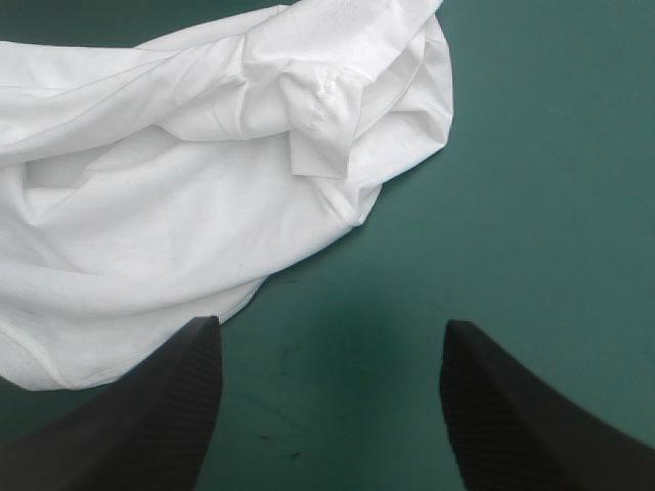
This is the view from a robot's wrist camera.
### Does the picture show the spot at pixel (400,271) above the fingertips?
yes

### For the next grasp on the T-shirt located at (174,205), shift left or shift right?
left

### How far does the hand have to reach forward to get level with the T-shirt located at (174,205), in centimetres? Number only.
17.8

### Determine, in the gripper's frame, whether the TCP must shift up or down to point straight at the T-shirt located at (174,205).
down

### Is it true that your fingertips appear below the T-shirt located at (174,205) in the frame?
yes

